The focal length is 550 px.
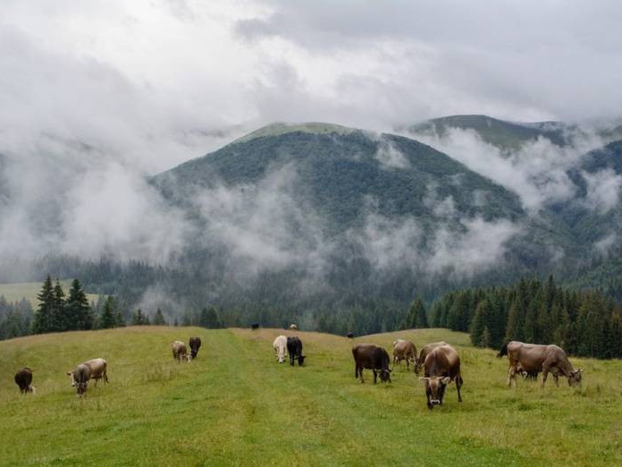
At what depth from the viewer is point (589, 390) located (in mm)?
30768

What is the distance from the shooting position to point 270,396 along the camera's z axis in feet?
110

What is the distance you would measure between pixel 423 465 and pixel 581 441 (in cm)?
629

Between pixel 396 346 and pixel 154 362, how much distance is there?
76.7 ft

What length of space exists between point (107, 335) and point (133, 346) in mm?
10487

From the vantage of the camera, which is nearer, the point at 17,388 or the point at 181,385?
the point at 181,385

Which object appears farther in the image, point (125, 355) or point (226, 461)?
point (125, 355)

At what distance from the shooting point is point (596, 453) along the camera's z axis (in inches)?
761

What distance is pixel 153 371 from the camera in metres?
46.3

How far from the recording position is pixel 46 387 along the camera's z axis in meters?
45.7

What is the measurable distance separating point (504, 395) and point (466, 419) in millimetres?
5989

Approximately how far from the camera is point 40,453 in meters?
24.3

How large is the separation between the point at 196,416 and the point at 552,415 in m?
17.5

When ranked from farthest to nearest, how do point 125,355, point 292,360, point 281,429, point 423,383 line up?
point 125,355 → point 292,360 → point 423,383 → point 281,429

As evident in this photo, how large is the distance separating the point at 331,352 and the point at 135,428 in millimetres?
31348

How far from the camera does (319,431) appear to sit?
79.5ft

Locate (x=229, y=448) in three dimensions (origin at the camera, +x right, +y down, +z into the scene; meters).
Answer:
(-3.26, 8.58, 22.10)

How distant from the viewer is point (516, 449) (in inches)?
798

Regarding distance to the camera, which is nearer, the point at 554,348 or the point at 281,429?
the point at 281,429

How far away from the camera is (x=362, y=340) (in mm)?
71697

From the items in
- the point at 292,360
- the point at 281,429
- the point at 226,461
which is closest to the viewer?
the point at 226,461

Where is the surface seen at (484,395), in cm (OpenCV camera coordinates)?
(975, 911, 3113)

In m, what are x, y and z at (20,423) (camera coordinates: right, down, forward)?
(-16.42, 10.73, 31.25)
